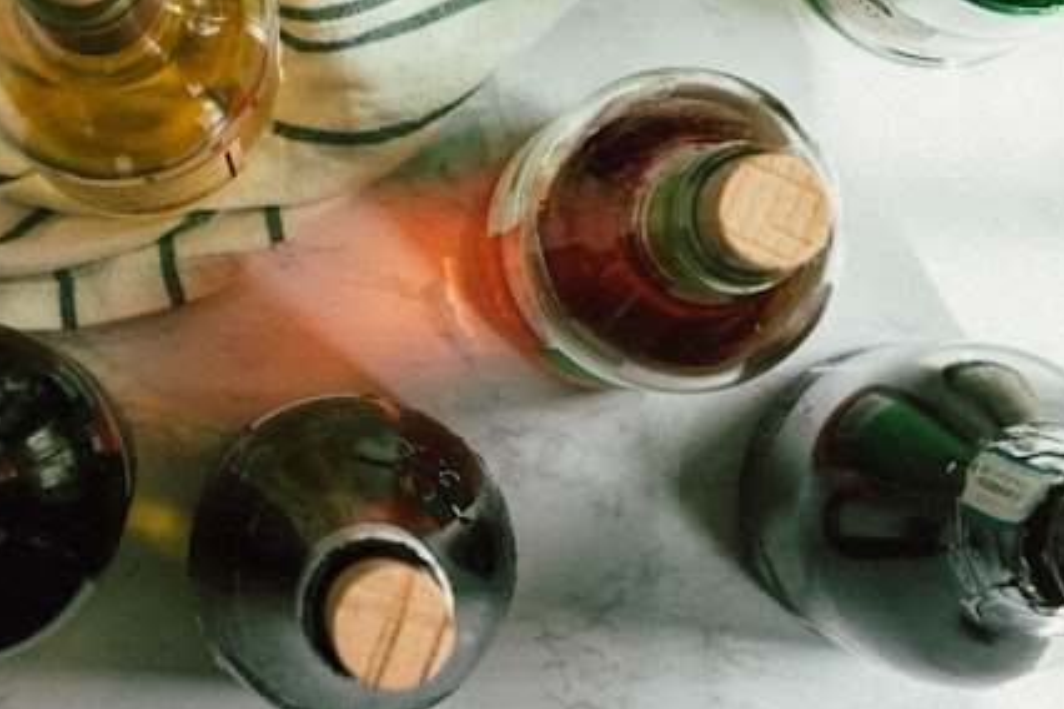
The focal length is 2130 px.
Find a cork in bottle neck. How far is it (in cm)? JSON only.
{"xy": [738, 218], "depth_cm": 38.1}
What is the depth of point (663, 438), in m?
0.528
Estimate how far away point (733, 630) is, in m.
0.528
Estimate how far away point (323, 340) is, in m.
0.527
